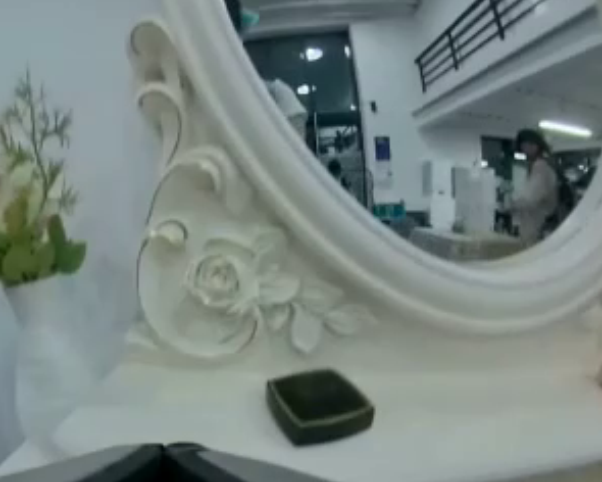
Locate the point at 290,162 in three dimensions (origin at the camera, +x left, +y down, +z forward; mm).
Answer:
(6, -60, 244)

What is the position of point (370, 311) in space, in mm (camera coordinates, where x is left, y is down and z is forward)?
(-61, 59, 279)

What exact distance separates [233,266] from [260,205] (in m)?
0.06

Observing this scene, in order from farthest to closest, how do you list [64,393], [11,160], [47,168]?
[64,393] → [47,168] → [11,160]

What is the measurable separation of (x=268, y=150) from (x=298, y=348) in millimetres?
172

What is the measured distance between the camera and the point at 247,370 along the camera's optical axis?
0.28 metres

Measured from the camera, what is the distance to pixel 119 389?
8.88 inches

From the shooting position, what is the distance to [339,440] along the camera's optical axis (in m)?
0.20

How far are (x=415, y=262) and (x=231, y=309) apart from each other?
0.15 m

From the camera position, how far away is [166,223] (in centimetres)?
25.4

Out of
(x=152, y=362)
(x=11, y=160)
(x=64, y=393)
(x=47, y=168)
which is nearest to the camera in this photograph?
(x=11, y=160)

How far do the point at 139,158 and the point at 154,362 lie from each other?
21.0cm

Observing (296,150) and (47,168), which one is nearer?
(47,168)

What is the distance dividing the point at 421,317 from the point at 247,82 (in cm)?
23.4

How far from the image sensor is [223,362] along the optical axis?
0.897 feet

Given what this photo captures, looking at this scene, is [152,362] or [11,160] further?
[152,362]

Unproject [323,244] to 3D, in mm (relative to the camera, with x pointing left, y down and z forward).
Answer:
(-18, 2, 257)

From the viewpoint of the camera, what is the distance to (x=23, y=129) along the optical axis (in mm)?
134

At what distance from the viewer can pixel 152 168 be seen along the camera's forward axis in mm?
273

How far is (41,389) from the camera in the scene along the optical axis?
19.0 cm

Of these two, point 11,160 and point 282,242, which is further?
point 282,242

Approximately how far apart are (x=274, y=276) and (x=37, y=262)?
20.7 centimetres

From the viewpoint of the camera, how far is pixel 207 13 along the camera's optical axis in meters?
0.22
